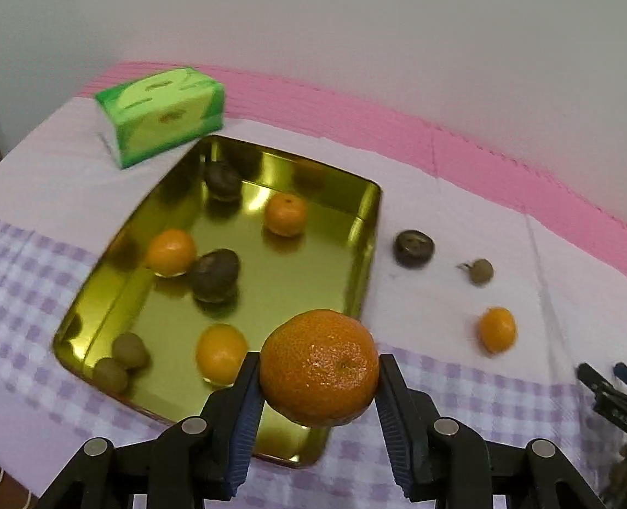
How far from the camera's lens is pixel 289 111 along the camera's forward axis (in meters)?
0.433

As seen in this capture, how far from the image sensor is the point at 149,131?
0.308 m

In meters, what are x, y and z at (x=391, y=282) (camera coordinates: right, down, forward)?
(0.068, 0.025, 0.291)

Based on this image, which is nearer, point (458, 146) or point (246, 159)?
point (246, 159)

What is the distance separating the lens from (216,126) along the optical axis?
0.373m

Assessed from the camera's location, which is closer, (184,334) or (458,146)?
(184,334)

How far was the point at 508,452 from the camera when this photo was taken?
6.0cm

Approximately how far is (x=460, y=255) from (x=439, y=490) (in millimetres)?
307

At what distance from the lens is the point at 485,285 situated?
1.025ft

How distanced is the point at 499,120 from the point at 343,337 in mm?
525

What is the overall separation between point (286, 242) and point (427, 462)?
0.246m

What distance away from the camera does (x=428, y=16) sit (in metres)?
0.368

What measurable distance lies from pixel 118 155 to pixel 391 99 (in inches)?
15.78

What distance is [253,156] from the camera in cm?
30.3

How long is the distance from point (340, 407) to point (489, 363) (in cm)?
23.1

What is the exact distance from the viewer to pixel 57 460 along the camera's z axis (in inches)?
5.85

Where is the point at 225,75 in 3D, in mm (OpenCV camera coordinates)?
(-142, -292, 480)

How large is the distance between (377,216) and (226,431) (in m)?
0.221

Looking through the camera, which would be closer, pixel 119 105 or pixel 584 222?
pixel 119 105

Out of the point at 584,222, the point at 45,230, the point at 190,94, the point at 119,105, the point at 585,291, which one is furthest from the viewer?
the point at 584,222

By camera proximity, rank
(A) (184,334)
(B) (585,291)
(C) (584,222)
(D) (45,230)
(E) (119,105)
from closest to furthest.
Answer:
(A) (184,334)
(D) (45,230)
(E) (119,105)
(B) (585,291)
(C) (584,222)

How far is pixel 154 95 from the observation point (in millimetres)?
302

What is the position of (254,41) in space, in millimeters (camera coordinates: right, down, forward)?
(-93, -338, 452)
